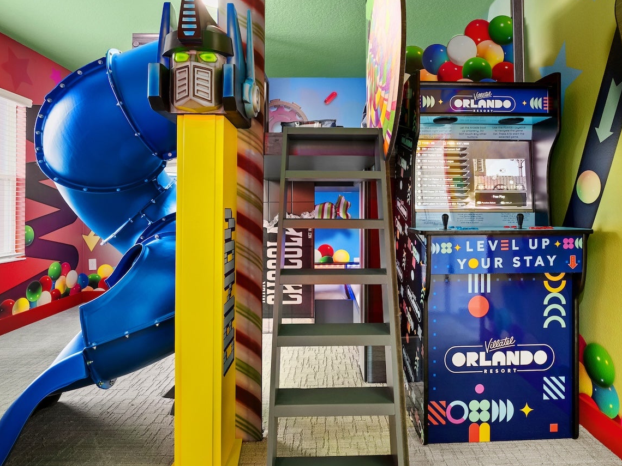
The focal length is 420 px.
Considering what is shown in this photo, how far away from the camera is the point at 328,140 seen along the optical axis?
215 centimetres

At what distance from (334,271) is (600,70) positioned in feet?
5.67

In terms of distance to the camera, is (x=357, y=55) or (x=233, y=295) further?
(x=357, y=55)

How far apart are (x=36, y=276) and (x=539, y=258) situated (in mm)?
4820

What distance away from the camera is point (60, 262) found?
500 cm

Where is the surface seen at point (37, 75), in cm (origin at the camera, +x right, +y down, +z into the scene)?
(-288, -167, 458)

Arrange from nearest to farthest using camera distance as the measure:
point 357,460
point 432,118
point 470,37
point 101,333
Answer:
point 357,460 < point 101,333 < point 432,118 < point 470,37

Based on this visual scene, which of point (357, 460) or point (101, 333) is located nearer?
point (357, 460)

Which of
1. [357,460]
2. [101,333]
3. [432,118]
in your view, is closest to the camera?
[357,460]

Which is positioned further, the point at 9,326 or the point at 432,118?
the point at 9,326

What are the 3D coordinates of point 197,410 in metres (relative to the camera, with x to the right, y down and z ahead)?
(-0.46, 0.72, 1.73)

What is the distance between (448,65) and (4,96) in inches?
161

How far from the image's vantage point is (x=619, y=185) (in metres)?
1.94

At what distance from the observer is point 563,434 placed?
6.88 feet

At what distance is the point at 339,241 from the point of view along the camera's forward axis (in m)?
5.12

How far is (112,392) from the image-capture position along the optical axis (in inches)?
111

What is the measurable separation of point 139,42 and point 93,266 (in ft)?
10.1

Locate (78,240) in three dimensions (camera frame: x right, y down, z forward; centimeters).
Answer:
(-284, 9, 531)

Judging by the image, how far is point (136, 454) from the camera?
2.07m

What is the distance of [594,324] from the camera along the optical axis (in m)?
2.13

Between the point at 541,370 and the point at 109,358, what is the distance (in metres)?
2.10

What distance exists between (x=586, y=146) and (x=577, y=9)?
2.52 feet

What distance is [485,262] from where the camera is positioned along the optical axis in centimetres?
206
